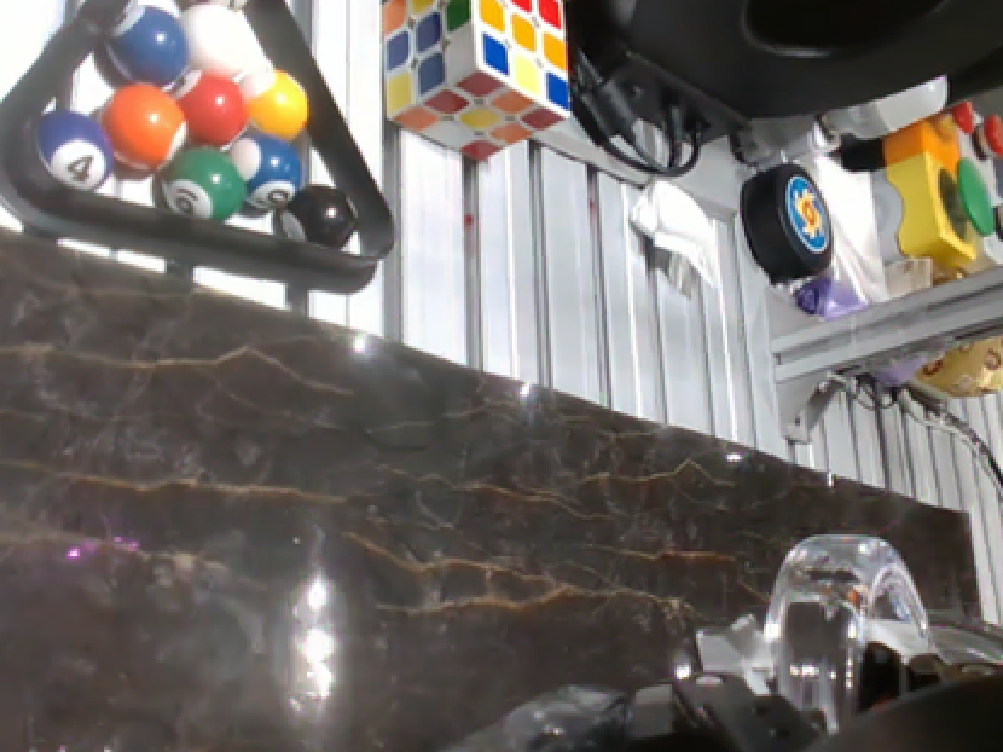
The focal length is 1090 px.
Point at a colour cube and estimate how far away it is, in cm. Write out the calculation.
Position in the image: (477, 54)
Edges: (385, 62), (569, 62)
Span in the image = 569 - 385 = 184 px
Physical span ≈ 7.7 cm
Distance from the camera = focal length · physical span / span in the image = 1090 · 7.7 / 184 = 45.6 cm
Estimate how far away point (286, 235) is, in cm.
39.0
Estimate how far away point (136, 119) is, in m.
0.338
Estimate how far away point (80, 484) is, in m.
0.313
